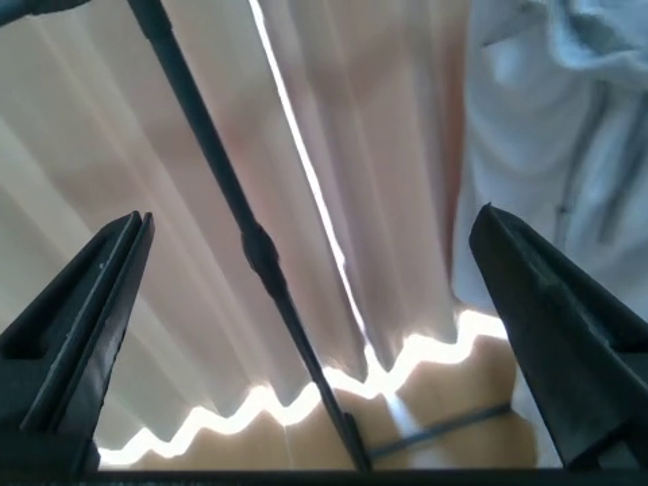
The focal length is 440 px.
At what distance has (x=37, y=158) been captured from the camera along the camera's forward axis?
22.45 inches

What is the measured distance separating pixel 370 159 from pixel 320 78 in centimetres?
15.8

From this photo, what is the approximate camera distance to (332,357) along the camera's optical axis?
3.266 feet

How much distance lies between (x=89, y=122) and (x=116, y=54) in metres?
0.10

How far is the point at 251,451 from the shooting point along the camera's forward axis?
1.14 m

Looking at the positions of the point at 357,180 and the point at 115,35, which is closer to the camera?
the point at 115,35

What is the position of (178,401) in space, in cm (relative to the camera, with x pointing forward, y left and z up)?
(103.0, 35.4, -38.6)

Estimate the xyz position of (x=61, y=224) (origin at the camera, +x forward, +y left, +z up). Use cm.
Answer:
(64.5, 41.2, 2.9)

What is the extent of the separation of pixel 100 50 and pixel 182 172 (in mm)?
193

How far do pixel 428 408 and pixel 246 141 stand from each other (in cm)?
81.5

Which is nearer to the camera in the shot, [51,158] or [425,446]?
[51,158]

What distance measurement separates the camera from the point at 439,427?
1.07m

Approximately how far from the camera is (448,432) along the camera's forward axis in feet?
3.48

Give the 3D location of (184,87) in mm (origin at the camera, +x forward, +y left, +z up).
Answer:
(335, 110, 123)

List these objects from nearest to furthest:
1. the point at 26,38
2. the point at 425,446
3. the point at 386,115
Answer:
1. the point at 26,38
2. the point at 386,115
3. the point at 425,446

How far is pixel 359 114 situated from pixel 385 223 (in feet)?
0.72

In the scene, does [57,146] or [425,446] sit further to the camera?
[425,446]

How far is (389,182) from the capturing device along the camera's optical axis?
747 mm

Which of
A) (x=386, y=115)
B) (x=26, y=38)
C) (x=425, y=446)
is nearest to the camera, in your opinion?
(x=26, y=38)

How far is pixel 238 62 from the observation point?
559 mm

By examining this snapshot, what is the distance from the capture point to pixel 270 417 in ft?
3.91

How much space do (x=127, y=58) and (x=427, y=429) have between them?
99.6cm

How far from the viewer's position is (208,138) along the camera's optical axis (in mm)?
368
